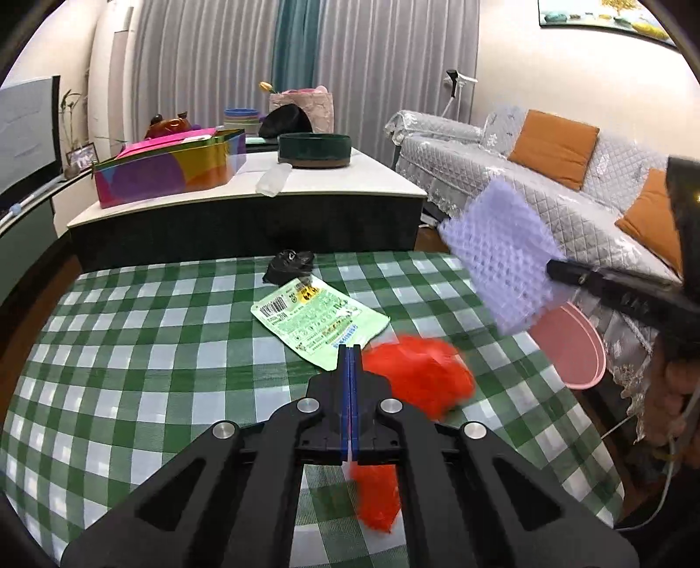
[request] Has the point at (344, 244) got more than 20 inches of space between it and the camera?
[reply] no
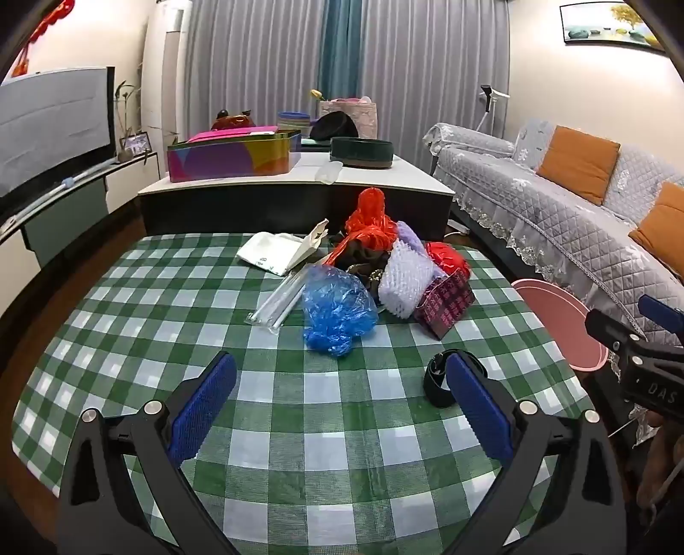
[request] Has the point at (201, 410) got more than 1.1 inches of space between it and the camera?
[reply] yes
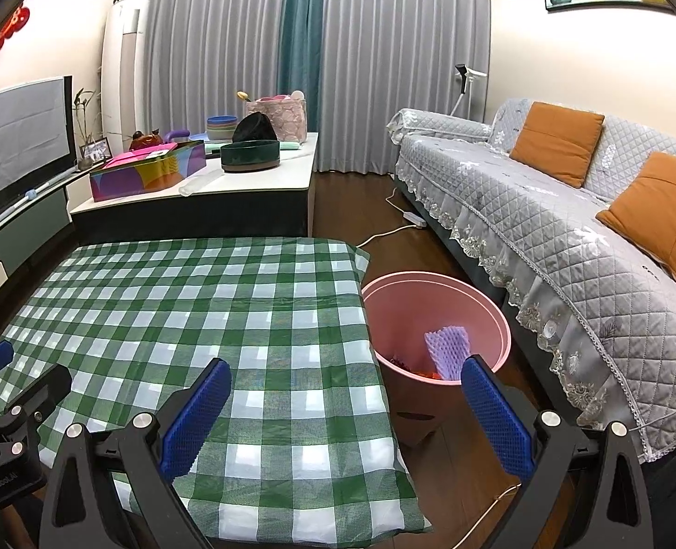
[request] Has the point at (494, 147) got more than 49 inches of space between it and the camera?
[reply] yes
